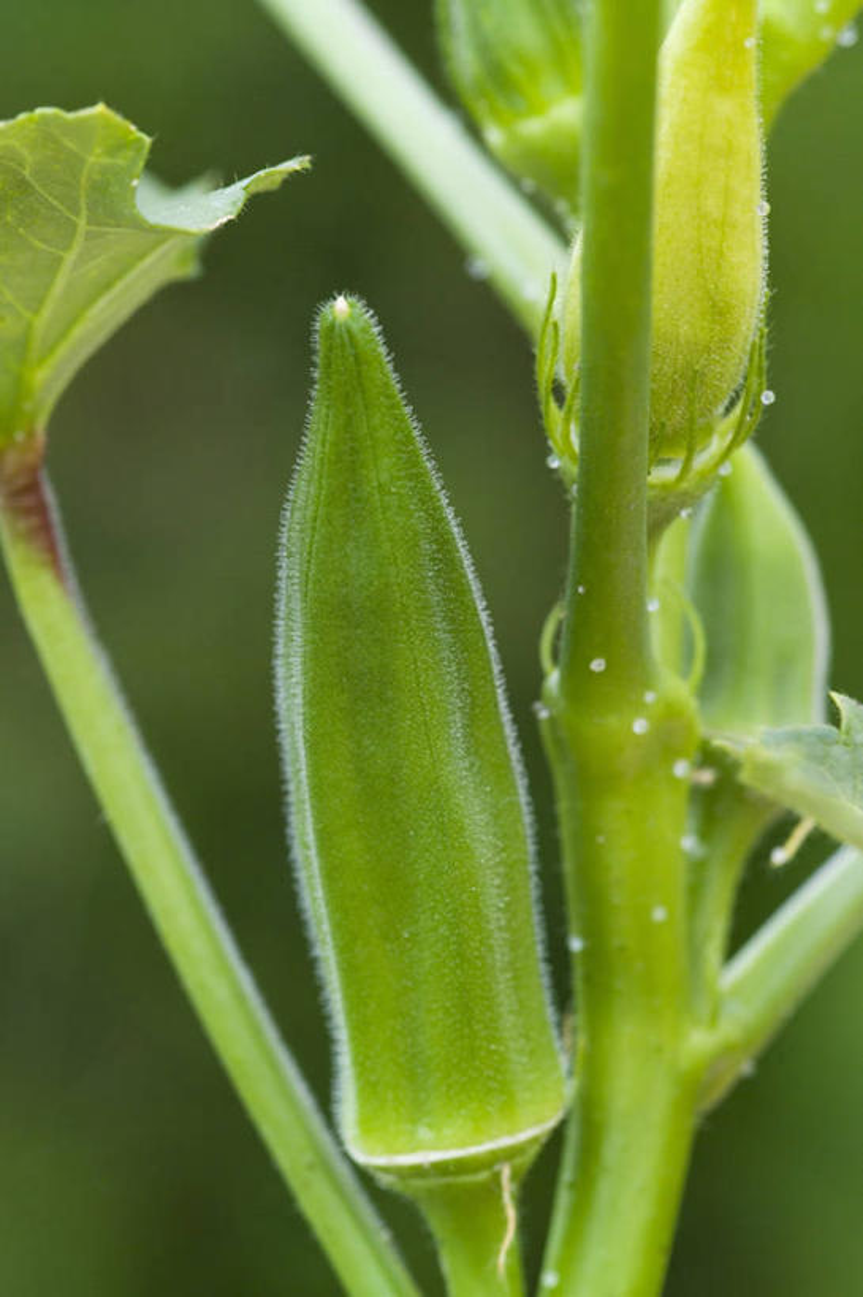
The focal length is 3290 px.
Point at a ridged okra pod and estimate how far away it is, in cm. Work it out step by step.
Position in the image: (404, 792)
Opposite edges: (341, 298), (461, 1172)
Apparent size = √((461 − 341)² + (1172 − 298)²) = 882 px
Actual size ≈ 8.5 cm
Depth = focal length × actual size / apparent size = 3290 × 8.5 / 882 = 31.7 cm
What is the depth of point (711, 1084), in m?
0.324
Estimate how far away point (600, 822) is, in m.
0.312
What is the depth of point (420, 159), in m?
0.361
